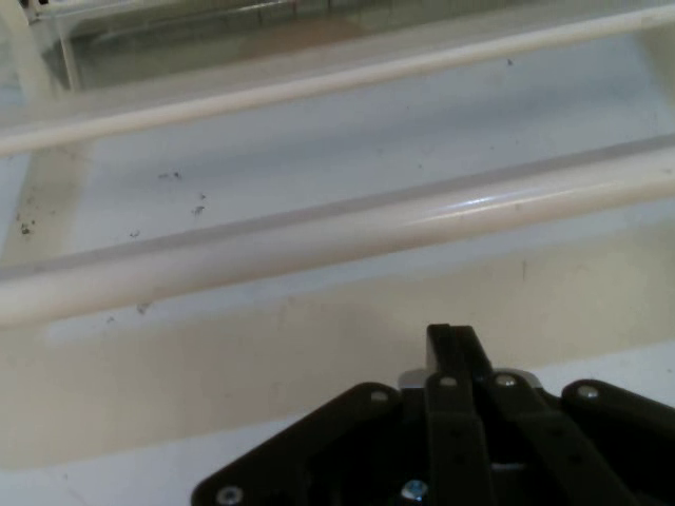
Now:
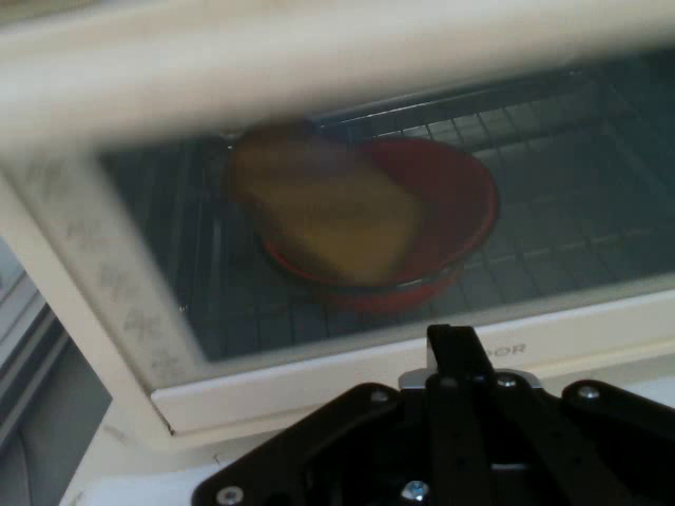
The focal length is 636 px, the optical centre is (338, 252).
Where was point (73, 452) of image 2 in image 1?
out of view
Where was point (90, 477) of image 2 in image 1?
out of view
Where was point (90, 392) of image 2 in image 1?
out of view
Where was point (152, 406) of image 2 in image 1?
out of view
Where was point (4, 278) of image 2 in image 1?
out of view
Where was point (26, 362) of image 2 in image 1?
out of view
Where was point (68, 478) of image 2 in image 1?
out of view
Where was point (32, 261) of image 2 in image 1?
out of view
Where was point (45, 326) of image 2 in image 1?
out of view
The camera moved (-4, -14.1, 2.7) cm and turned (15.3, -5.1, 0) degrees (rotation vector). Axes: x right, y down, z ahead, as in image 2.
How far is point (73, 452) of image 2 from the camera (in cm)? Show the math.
Same point in image 1: out of view, so can't triangulate
Depth by eye: about 46.1 cm
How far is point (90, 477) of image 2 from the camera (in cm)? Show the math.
Same point in image 1: out of view, so can't triangulate
Depth by eye: about 43.2 cm
